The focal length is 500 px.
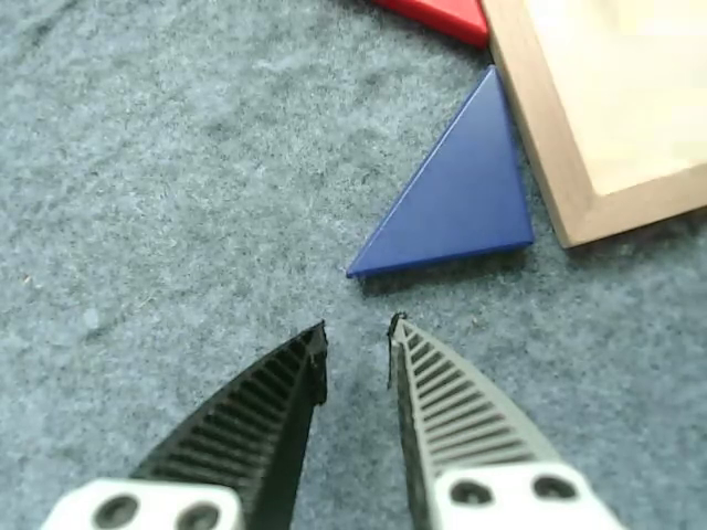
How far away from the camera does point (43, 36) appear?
0.517 feet

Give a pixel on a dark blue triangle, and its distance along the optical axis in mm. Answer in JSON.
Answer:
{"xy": [458, 199], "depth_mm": 126}

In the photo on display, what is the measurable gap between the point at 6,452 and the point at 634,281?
184mm

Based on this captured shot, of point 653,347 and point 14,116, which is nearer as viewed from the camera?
point 653,347

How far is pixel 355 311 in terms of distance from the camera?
137mm

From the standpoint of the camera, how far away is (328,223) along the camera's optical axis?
14.0cm

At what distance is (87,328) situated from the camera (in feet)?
0.485

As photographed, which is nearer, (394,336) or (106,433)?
(394,336)

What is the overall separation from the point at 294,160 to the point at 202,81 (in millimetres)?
37

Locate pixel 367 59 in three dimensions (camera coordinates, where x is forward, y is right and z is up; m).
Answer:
(0.141, 0.004, 0.058)

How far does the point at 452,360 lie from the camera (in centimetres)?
9.9

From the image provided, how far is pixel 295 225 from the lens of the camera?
14.1 centimetres

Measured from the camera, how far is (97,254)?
0.489 ft

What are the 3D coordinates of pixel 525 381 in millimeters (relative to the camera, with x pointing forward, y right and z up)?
(129, 44, -30)

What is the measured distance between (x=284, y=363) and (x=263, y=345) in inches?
1.17

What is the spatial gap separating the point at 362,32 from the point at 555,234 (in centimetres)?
7.7

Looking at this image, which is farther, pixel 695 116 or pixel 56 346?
pixel 56 346

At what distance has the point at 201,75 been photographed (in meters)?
0.148
